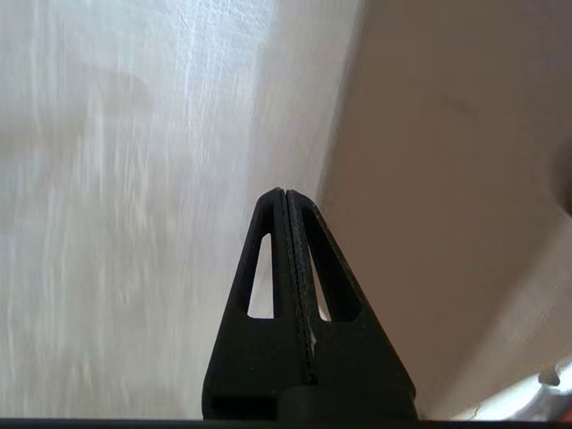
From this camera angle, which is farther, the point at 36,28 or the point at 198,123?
the point at 198,123

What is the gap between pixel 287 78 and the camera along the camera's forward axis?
0.675 feet

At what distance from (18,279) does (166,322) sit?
9.8 centimetres

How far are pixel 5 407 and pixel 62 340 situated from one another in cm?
6.0

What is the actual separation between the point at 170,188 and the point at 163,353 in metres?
0.133

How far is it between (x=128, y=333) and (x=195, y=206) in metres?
0.098

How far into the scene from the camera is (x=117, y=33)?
5.93 inches

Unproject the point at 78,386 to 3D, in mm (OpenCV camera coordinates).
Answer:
(-137, 114, 239)

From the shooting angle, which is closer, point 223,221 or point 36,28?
point 36,28

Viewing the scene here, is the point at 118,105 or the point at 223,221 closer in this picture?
the point at 118,105

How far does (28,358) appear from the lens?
207 millimetres

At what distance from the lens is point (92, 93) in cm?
15.7

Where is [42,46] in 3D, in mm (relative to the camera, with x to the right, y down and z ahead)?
(-93, -64, 139)

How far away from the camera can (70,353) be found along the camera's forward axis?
0.727 ft

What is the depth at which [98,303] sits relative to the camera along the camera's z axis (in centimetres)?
21.4

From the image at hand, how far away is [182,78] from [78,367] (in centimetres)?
18.9

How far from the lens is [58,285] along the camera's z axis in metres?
0.194

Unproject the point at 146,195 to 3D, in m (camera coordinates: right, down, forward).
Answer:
(-0.073, -0.010, 0.196)

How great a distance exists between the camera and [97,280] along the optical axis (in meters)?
0.206

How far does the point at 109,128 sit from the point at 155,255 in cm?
8.1

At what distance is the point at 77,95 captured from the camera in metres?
0.154
